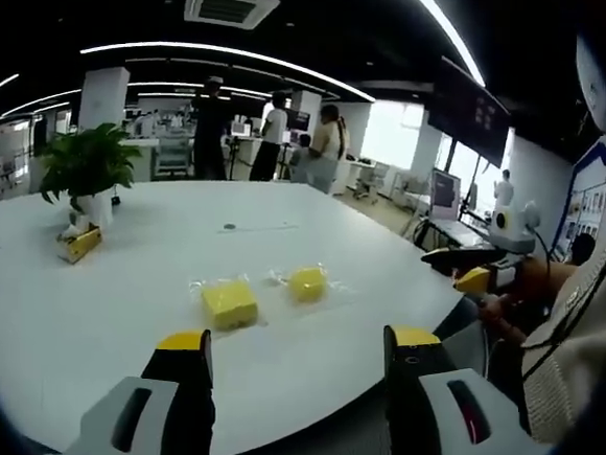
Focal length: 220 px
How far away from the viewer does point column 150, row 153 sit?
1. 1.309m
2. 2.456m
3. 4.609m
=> 2. 2.456m
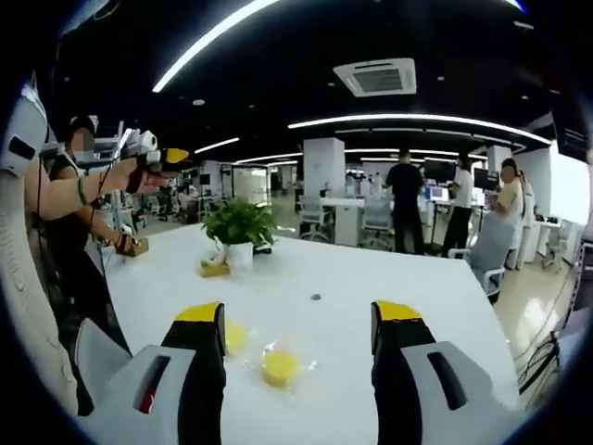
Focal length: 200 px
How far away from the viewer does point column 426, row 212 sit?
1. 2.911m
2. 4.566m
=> 1. 2.911m
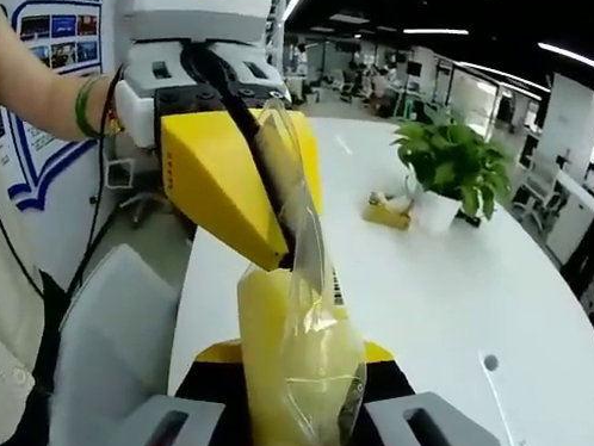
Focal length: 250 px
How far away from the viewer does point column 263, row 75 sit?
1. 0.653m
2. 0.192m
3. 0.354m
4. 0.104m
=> 4. 0.104m
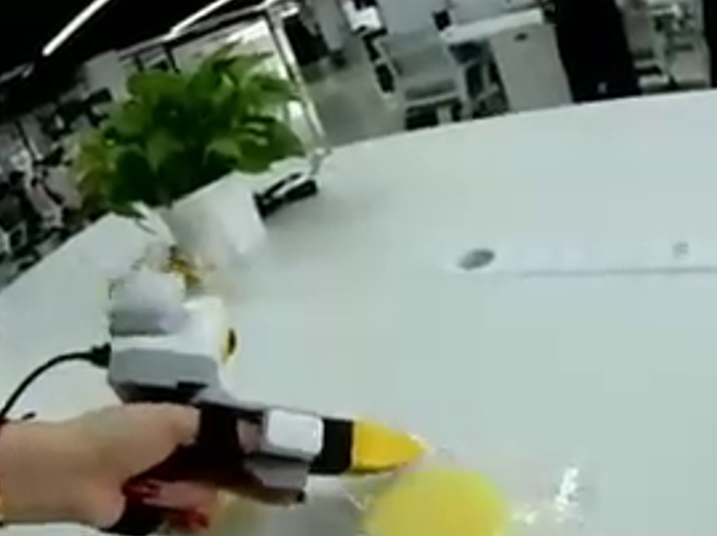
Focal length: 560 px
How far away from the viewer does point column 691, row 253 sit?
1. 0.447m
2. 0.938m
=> 1. 0.447m
